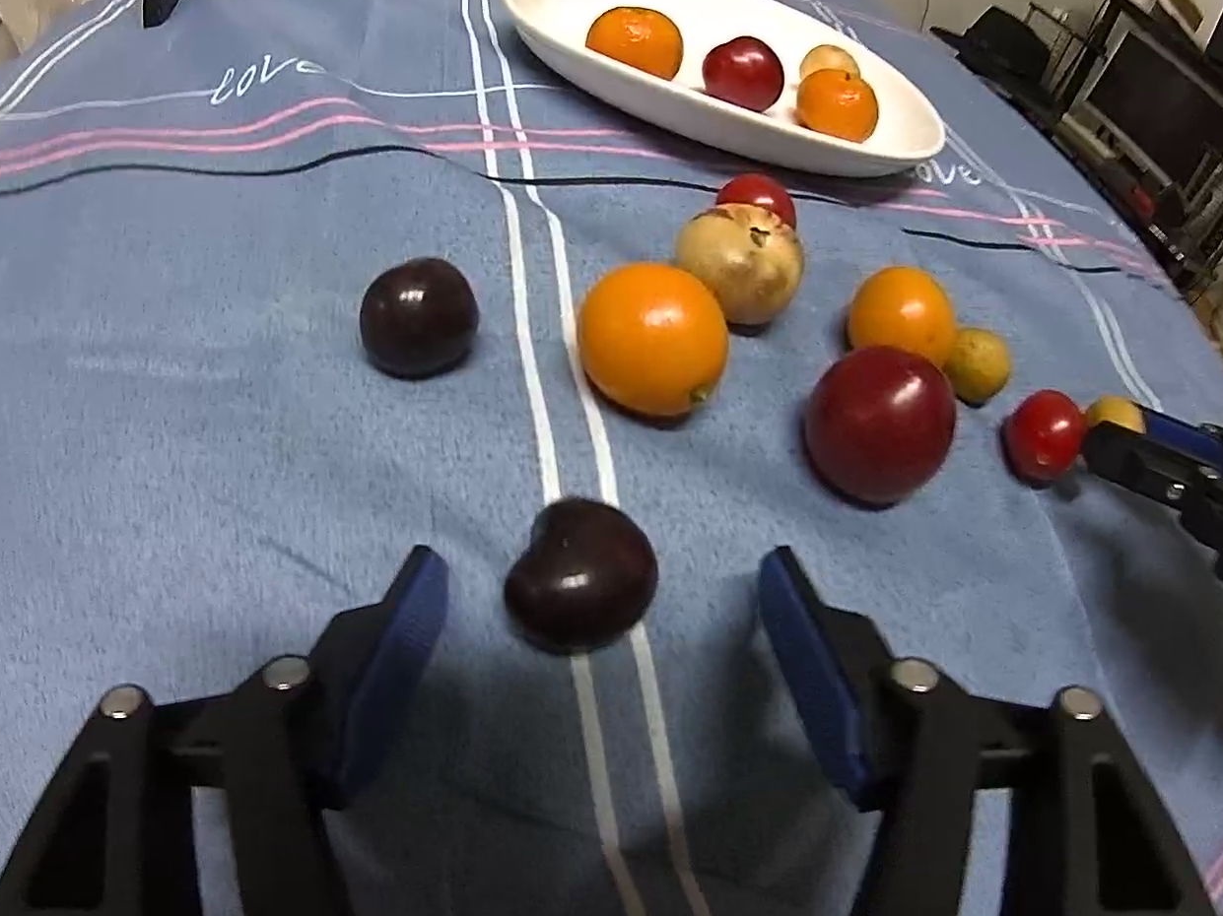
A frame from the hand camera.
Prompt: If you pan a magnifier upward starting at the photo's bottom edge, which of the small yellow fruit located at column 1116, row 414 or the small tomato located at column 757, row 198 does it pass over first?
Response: The small yellow fruit

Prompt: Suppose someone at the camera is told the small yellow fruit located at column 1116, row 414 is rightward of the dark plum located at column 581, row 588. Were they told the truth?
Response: Yes

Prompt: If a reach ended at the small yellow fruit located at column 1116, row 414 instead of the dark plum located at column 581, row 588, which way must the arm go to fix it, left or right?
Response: Left

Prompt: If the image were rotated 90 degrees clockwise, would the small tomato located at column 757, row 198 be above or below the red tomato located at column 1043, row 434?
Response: Above

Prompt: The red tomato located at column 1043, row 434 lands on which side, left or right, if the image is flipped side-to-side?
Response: Left

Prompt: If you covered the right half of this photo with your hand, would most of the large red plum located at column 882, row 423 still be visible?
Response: No

